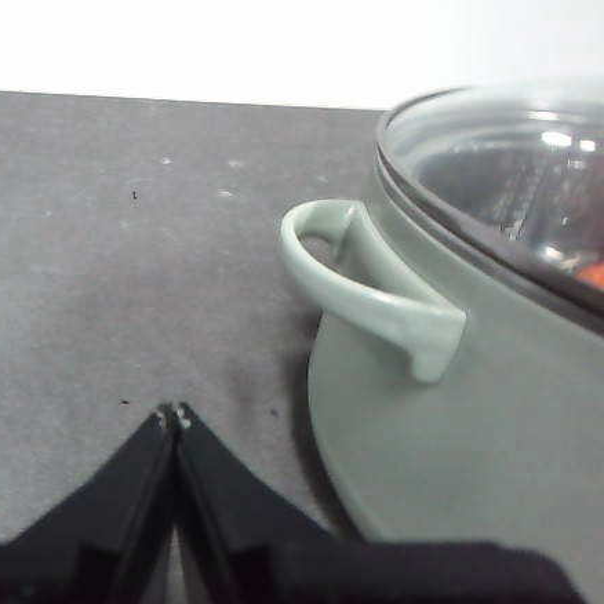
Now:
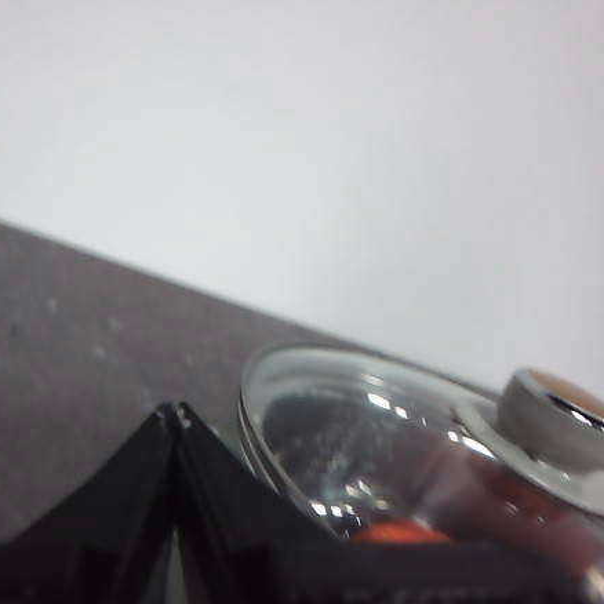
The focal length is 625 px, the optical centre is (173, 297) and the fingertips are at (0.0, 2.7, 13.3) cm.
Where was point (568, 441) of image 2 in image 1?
out of view
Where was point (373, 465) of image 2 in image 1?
[563, 218]
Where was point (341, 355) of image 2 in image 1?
[492, 90]
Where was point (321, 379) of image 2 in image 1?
[479, 130]
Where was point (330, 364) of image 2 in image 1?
[483, 105]
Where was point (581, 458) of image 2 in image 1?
out of view
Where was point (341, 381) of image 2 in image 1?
[503, 126]
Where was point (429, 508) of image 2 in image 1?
out of view
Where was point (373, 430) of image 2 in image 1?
[556, 177]
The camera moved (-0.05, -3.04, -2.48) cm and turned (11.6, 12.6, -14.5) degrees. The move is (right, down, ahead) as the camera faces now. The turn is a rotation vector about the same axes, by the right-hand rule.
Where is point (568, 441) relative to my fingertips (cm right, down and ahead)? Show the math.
Same point in image 1: out of view, so can't triangulate
Depth ≈ 23.5 cm
Right of the camera = (x - centre x) · depth / focal length = (568 - 173) · 23.5 / 625 = 14.9 cm
Down from the camera = (y - centre y) · depth / focal length = (441 - 297) · 23.5 / 625 = 5.4 cm
From the fingertips = (right, down, depth) - fingertips = (14.9, 5.4, 23.5) - (0.0, 2.7, 13.3) = (14.9, 2.7, 10.2) cm
Would closing now pinch that exact spot? no
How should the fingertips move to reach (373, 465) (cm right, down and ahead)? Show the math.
Same point in image 1: (563, 218)
Lens distortion: small
With the camera's turn undone = (563, 218) rotated by (-11.6, -12.6, 14.5) degrees = (387, 420)
Shift in y = 420 - 465 = -45 px
Pixels from centre = 420 - 297 = 123 px
Depth = (focal length · move down - pixels from centre · move ahead) / shift = (625 · (-3.04) - 123 · (-2.48)) / (-45) = (-1900 - (-305.04)) / (-45) = -1594.96 / (-45) = 35.4 cm
Right of the camera = (x - centre x) · depth / focal length = (373 - 173) · 35.4 / 625 = 11.3 cm
Down from the camera = (y - centre y) · depth / focal length = (465 - 297) · 35.4 / 625 = 9.5 cm
From the fingertips = (right, down, depth) - fingertips = (11.3, 9.5, 35.4) - (0.0, 2.7, 13.3) = (11.3, 6.8, 22.1) cm
Would closing now pinch that exact spot? no
